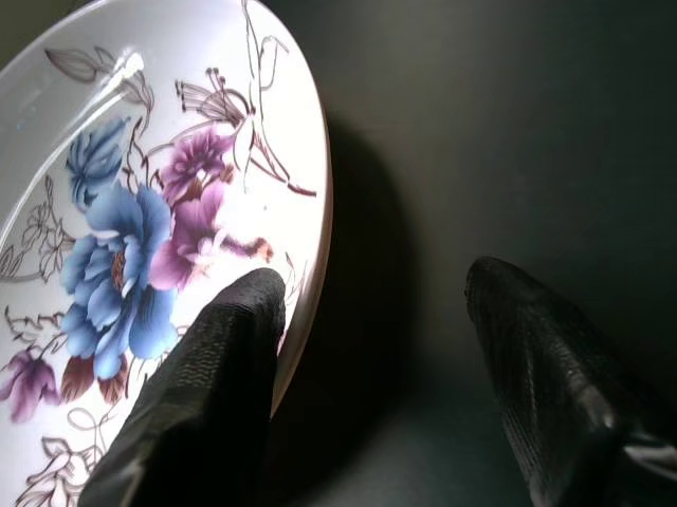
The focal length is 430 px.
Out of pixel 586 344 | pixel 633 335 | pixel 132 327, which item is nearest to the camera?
pixel 586 344

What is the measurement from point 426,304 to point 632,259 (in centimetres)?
5.2

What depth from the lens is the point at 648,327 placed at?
0.096 meters

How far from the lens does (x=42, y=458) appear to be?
144 mm

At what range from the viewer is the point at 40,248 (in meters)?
0.176

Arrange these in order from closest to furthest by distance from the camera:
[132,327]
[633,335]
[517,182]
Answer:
[633,335] < [517,182] < [132,327]

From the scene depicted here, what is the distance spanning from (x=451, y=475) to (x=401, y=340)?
0.115 ft

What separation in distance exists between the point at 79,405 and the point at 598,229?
174 mm

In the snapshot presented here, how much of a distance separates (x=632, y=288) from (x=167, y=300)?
13.8cm

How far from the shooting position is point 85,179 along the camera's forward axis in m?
0.181

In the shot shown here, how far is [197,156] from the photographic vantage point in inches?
6.35

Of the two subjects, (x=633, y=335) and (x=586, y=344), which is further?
(x=633, y=335)

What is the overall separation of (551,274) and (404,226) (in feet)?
0.141

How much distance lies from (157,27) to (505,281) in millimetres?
154

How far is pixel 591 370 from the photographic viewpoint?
62 mm

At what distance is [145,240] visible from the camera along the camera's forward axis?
0.163m

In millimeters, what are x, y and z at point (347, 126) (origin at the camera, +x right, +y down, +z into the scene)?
(3, -42, 147)

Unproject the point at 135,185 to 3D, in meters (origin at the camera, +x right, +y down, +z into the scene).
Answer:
(-0.082, -0.026, 0.173)

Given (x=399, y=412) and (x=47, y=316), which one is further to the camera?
(x=47, y=316)

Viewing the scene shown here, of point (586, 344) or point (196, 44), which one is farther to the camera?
point (196, 44)

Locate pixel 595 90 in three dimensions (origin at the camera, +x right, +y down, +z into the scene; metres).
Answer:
(0.075, -0.046, 0.123)

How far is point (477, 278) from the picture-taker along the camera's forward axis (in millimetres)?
102

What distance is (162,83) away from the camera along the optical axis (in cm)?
17.2
